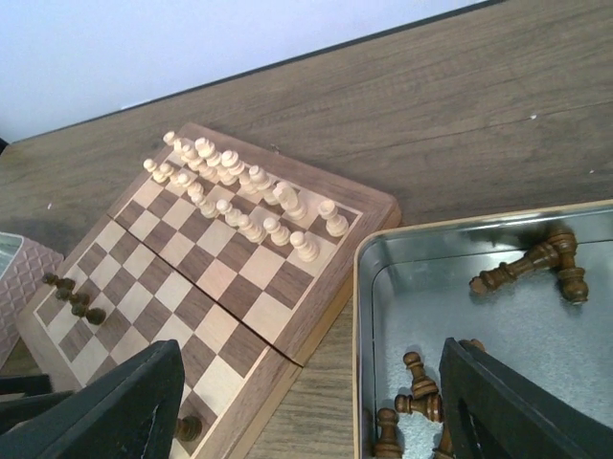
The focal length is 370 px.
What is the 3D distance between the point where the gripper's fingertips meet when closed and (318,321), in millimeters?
172

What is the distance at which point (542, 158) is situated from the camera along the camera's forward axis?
287mm

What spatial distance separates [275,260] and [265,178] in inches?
2.68

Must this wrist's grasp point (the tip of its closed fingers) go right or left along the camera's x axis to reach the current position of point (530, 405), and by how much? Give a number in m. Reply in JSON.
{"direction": "right", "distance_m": 0.037}

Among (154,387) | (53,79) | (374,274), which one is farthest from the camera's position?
(53,79)

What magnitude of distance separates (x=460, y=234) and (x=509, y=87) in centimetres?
17.9

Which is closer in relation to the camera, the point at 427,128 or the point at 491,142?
the point at 491,142

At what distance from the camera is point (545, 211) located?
0.212m

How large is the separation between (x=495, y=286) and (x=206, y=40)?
0.464 metres

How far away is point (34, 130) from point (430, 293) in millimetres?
753

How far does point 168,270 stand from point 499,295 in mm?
270

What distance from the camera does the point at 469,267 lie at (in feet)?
0.871

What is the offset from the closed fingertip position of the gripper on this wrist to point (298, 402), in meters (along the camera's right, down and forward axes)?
(-0.006, 0.089, 0.169)

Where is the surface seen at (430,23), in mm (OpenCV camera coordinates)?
(148, -242, 435)

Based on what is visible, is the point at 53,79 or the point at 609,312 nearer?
the point at 609,312

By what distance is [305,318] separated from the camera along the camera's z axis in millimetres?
266

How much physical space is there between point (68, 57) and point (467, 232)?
0.592 metres

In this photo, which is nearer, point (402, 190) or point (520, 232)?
point (520, 232)

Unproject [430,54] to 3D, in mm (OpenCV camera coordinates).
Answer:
(132, -183, 389)

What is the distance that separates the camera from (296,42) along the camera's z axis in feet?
1.608

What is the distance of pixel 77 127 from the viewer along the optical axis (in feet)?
1.996

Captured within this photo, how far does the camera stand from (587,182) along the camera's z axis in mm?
266

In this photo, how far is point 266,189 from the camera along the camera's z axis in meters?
0.317

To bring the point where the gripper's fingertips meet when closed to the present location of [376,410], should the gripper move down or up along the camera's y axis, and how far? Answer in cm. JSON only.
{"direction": "down", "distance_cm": 8.3}

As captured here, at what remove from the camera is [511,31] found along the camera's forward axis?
36.4 centimetres

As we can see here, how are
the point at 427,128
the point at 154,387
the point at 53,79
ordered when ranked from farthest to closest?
the point at 53,79 → the point at 427,128 → the point at 154,387

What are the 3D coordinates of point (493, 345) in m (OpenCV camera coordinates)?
(0.121, 0.075, 0.237)
